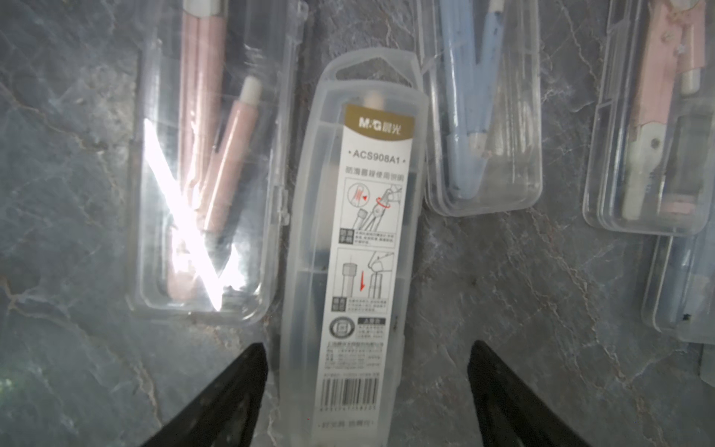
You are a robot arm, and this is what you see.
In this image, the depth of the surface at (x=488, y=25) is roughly 112mm.
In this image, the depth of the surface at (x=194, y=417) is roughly 62mm.
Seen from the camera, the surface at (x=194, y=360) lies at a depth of 102mm.
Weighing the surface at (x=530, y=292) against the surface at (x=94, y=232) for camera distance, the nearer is the surface at (x=94, y=232).
